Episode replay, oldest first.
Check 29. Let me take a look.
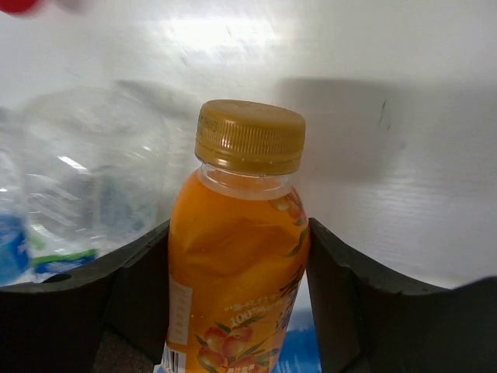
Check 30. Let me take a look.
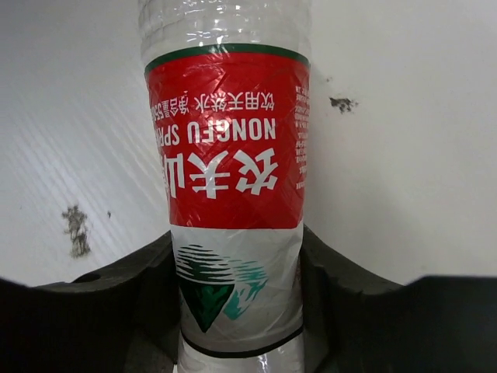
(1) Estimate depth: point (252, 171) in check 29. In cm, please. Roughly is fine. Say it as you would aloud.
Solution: Ten centimetres
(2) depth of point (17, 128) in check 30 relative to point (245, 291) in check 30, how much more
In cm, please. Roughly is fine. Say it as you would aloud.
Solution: Eight centimetres
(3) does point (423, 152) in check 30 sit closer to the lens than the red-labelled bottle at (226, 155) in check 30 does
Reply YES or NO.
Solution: NO
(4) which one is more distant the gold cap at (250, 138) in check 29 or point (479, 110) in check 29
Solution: Point (479, 110) in check 29
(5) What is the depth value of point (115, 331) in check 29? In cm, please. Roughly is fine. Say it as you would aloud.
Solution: Eight centimetres
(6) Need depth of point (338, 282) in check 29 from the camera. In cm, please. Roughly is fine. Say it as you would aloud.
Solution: Nine centimetres
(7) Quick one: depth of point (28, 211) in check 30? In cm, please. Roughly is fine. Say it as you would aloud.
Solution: Eighteen centimetres
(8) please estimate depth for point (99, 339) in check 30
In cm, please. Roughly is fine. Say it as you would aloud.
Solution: Six centimetres
